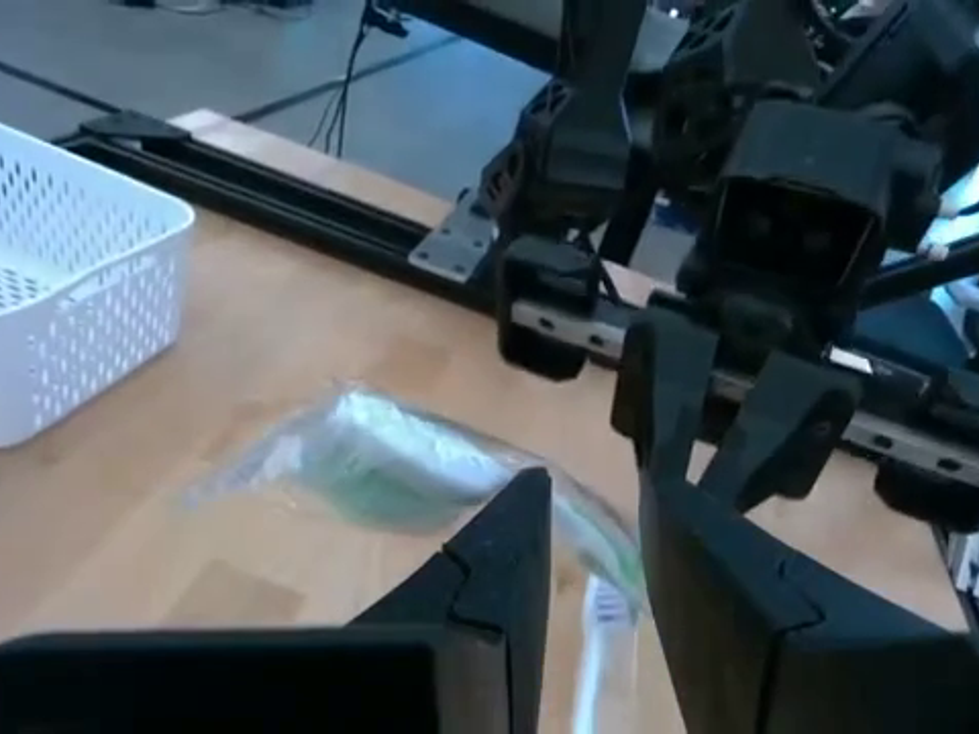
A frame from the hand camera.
After going 6 cm forward, am I still short of the toothbrush? (Y/N)
Y
Is the toothbrush further left than the gripper is? (Y/N)
N
Looking through the wrist camera, do I go up or down to face the toothbrush head-on? Tell me briefly.
Camera frame says down.
